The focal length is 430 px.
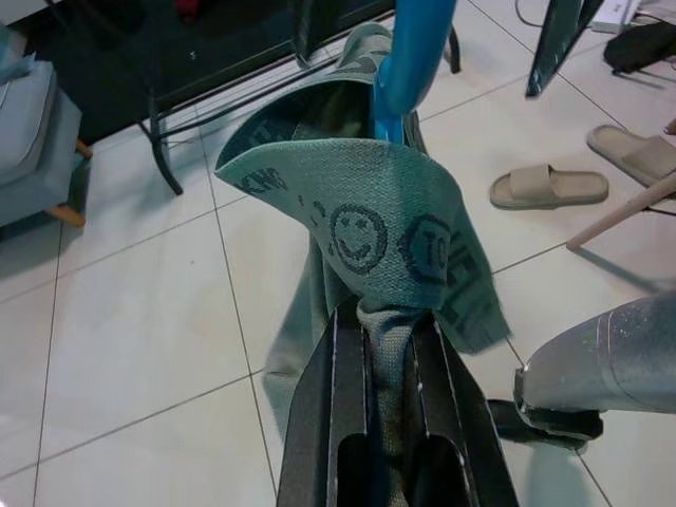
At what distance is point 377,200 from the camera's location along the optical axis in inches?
3.19

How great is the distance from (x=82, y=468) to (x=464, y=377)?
3.730 ft

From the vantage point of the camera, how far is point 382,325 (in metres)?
0.081

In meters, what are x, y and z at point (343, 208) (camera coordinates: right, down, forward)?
(0.000, -0.008, 0.085)

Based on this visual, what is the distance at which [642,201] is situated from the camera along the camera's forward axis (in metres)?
0.755

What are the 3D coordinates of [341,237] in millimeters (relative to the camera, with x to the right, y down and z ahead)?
(0, -3, 87)

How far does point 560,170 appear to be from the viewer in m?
1.099

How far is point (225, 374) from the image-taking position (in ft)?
3.250

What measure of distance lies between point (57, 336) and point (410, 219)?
1330mm

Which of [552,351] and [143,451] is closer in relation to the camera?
[552,351]

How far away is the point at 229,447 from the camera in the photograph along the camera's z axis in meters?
0.905

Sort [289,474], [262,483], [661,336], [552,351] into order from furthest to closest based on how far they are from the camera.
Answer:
[262,483]
[552,351]
[661,336]
[289,474]

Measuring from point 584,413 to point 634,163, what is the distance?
2.602 feet

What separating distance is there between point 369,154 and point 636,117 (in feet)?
4.440

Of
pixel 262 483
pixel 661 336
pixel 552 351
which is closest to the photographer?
pixel 661 336

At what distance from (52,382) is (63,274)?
338 millimetres

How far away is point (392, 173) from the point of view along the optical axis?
8.0cm

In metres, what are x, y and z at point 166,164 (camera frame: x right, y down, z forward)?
(-0.538, -0.267, 1.307)

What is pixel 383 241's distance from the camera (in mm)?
82

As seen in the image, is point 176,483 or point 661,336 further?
point 176,483

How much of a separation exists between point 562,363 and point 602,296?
544 mm

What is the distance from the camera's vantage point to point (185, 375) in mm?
1007

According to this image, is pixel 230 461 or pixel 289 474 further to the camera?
pixel 230 461
